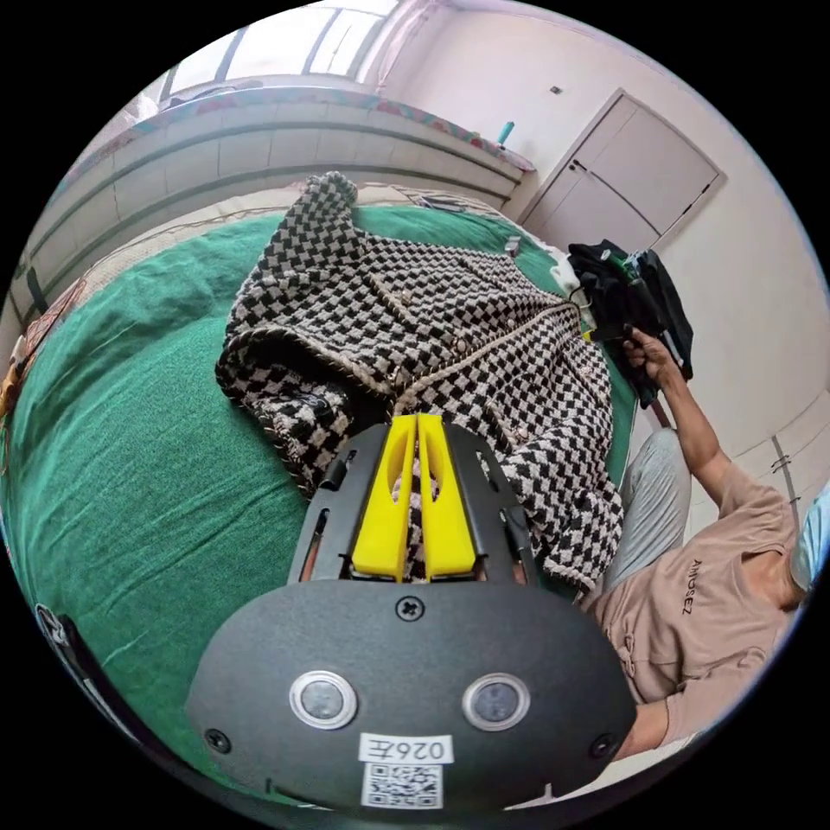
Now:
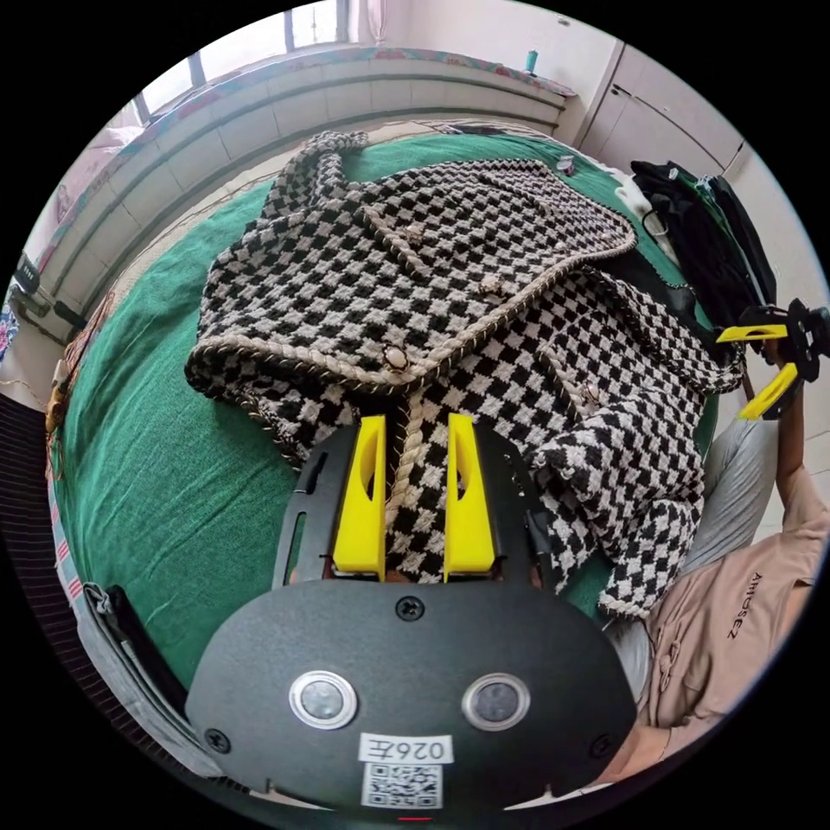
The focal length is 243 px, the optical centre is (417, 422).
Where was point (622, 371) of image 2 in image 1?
[544, 417]
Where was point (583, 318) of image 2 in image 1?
[515, 379]
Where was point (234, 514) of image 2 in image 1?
[227, 542]
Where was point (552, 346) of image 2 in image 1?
[494, 401]
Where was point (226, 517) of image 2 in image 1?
[216, 545]
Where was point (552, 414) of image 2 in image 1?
[496, 451]
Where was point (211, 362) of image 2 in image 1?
moved
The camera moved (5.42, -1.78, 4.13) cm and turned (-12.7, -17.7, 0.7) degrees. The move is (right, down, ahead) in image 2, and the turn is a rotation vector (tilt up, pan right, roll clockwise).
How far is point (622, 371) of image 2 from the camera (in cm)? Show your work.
In image 1: (544, 417)
Lens distortion: too large to triangulate
Depth ≈ 20.8 cm
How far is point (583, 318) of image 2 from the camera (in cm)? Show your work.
In image 1: (515, 379)
Lens distortion: too large to triangulate
Depth ≈ 21.1 cm
